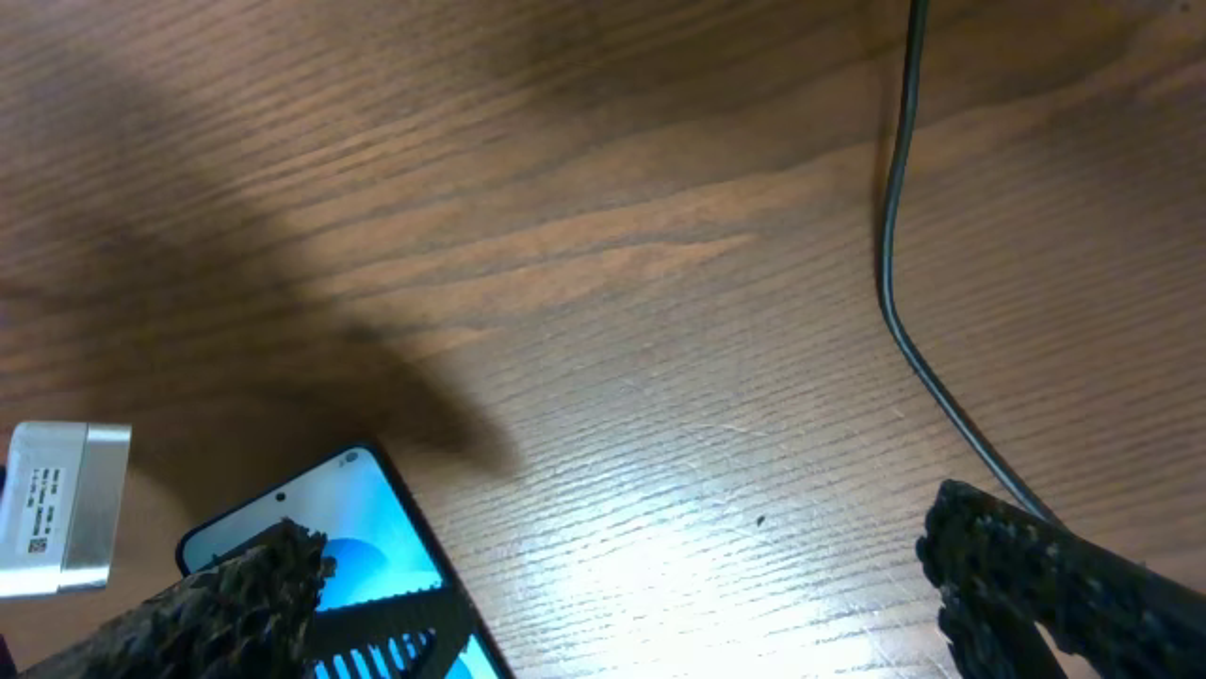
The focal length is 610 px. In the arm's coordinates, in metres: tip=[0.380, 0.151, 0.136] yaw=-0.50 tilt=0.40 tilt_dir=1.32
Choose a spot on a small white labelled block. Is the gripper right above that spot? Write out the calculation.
Small white labelled block: at (68, 510)
Where the gripper would land: (636, 410)
Offset right in the picture ≈ -0.139 m
Offset up in the picture ≈ -0.012 m
Picture right, in the arm's axes = (cos(yaw), sin(yaw)) = (cos(-0.50), sin(-0.50)) = (0.878, -0.479)
Picture up, in the arm's axes = (-sin(yaw), cos(yaw)) = (0.479, 0.878)
Move = offset right × picture right + offset up × picture up = -0.139 × (0.878, -0.479) + (-0.012) × (0.479, 0.878) = (-0.128, 0.056) m
Target = tip + move = (0.380, 0.151) + (-0.128, 0.056) = (0.252, 0.207) m
Distance to move = √((-0.128)² + 0.056²) = 0.140 m
Lined up (within 0.02 m)? 0.140 ≥ 0.02, so no
